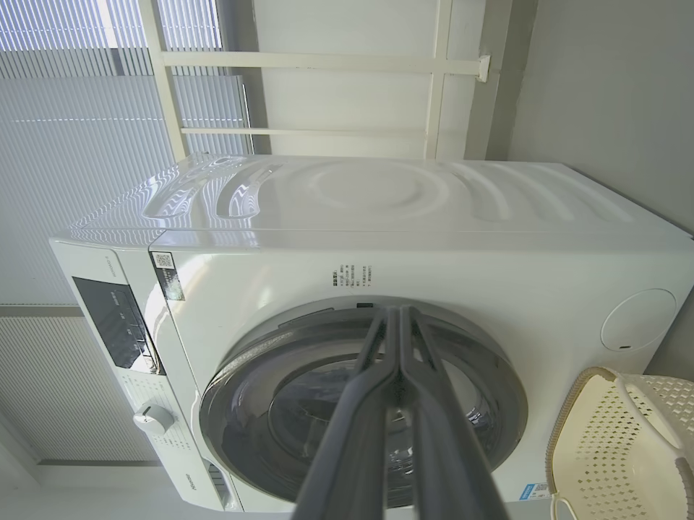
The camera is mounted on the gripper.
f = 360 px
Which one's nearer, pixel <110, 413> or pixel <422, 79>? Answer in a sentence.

Pixel <422, 79> is closest.

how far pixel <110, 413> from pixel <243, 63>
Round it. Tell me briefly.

Best guess: 171 centimeters.

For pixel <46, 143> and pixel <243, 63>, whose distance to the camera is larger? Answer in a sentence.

The more distant is pixel <46, 143>.

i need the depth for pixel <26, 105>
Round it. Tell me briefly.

115 centimeters or so.

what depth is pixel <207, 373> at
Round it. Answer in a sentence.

Its depth is about 48 centimeters.

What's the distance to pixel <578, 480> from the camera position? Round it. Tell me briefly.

About 51 centimeters.

